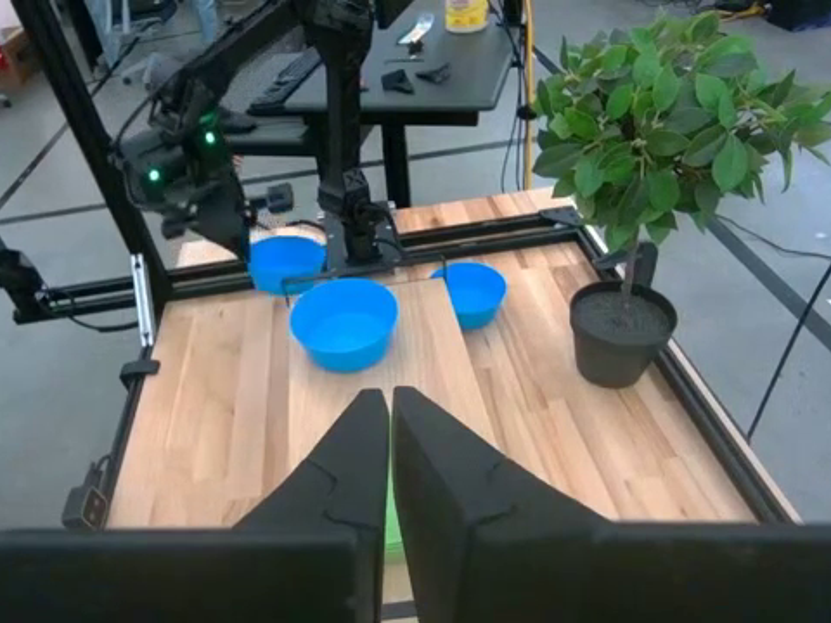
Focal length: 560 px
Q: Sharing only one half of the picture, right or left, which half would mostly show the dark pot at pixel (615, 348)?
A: Right
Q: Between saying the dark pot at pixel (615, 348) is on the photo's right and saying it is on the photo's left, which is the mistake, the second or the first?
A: The second
